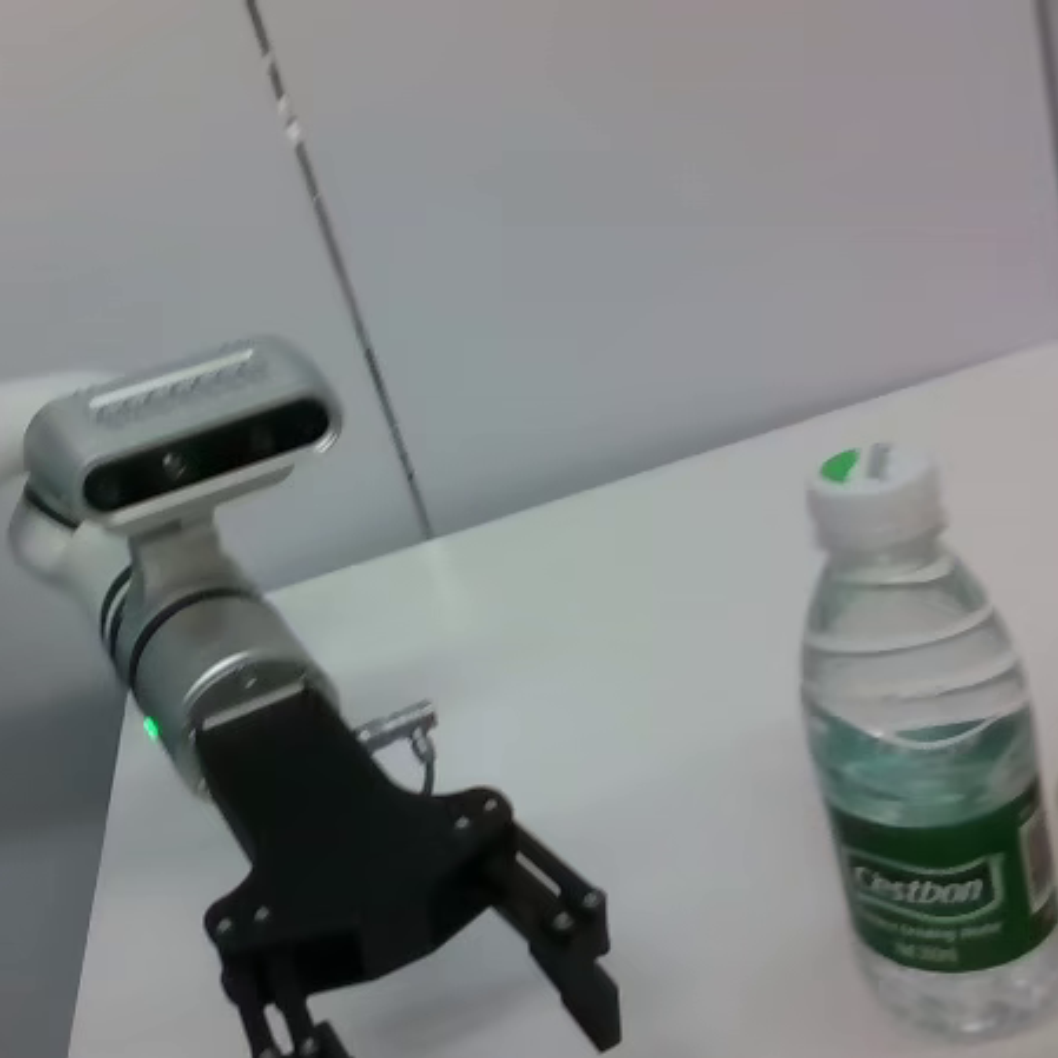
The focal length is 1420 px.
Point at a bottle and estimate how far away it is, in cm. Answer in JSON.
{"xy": [917, 778], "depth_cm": 38.4}
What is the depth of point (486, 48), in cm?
75.0
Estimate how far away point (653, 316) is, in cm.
81.9
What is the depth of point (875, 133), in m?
0.779
